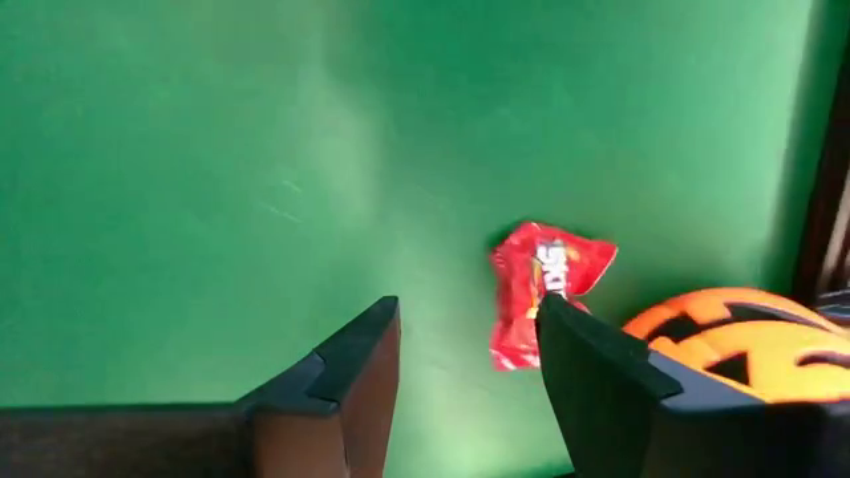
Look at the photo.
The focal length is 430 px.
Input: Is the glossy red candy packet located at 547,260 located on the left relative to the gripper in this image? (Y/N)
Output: N
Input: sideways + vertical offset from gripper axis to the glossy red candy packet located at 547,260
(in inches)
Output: 1.9 in right, 1.3 in down
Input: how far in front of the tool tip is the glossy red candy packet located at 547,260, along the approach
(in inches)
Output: around 4.2 in
